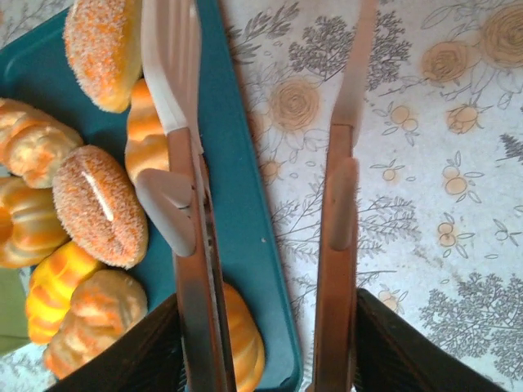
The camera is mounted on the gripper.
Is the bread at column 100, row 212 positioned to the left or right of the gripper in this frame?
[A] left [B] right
A
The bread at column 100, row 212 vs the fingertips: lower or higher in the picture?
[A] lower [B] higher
B
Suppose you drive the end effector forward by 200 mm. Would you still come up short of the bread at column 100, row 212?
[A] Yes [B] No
B
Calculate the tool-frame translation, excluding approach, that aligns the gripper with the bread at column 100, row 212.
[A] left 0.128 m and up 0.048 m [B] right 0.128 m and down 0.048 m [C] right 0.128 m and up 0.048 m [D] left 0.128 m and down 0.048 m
D
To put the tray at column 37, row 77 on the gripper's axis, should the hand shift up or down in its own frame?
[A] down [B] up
B
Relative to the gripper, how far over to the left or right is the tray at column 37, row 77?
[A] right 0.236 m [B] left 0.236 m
B
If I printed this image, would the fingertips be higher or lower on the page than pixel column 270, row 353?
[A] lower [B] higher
B
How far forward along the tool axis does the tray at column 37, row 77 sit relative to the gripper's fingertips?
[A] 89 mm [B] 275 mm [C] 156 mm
B
